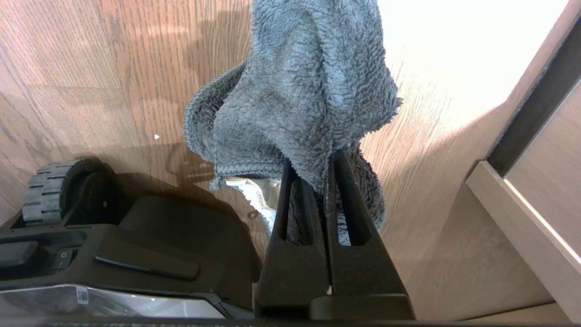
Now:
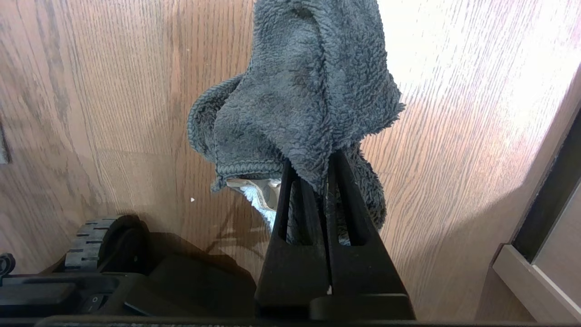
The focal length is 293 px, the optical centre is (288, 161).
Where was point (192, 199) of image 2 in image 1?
[156, 136]
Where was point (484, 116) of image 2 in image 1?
[478, 24]
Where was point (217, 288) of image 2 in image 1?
[197, 224]
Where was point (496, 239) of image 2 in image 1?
[473, 155]
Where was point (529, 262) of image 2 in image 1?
[501, 177]
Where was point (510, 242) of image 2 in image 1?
[485, 158]
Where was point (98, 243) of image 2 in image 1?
[56, 194]
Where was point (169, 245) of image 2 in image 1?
[140, 184]
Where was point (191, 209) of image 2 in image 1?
[157, 147]
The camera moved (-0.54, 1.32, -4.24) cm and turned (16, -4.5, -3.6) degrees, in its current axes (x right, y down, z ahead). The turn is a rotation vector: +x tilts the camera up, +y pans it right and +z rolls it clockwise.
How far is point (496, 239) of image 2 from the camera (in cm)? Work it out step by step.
Match in image 1: (473, 155)
Lens distortion: too large to triangulate
Estimated depth: about 55.7 cm
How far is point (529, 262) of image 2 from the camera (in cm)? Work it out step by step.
Match in image 1: (501, 177)
Lens distortion: too large to triangulate
Estimated depth: about 50.1 cm
